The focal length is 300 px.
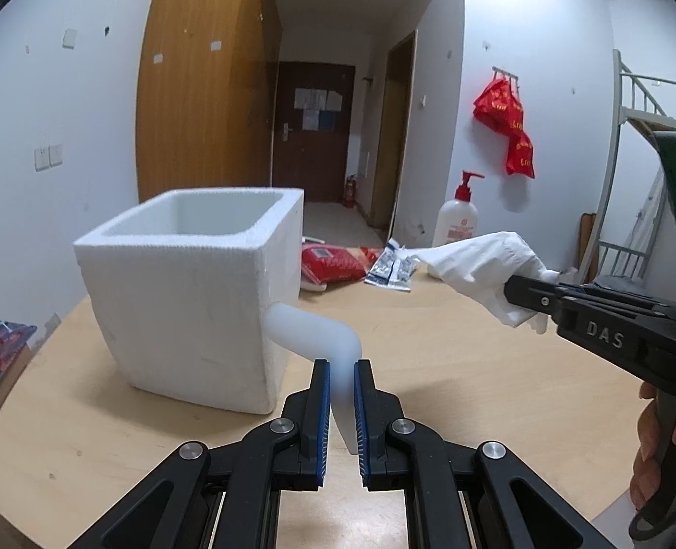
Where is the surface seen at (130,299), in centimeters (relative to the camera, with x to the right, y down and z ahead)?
(-15.4, 1.6, 18.0)

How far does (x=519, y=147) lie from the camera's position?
1421 mm

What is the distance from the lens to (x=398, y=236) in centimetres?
242.0

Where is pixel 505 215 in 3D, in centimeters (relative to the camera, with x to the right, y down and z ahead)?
(109.9, -40.3, 170.5)

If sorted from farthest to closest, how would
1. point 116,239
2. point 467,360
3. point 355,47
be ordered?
point 355,47 → point 467,360 → point 116,239

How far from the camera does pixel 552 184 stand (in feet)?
5.363

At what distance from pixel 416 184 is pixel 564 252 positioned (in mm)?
1363

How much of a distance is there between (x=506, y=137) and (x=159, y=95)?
206.7 cm

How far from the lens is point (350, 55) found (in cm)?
325.9

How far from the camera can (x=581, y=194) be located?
1.684m

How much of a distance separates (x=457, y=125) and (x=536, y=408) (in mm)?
1609

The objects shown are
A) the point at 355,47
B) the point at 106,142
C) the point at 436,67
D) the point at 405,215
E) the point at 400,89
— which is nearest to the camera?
the point at 106,142

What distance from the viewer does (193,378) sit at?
0.213 meters

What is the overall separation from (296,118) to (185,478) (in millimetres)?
4208

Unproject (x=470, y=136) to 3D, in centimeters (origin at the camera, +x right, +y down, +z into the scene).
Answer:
(75.9, -81.1, 146.1)

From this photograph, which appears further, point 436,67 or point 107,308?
point 436,67

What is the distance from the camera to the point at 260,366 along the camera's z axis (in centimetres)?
21.2

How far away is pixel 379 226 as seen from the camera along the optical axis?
3238 millimetres

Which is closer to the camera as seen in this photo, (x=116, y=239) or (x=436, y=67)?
(x=116, y=239)

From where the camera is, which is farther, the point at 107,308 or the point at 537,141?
the point at 537,141

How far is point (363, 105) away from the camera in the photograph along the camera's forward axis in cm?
361.5

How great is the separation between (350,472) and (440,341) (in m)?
0.214

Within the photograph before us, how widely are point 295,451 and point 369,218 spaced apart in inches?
130.63
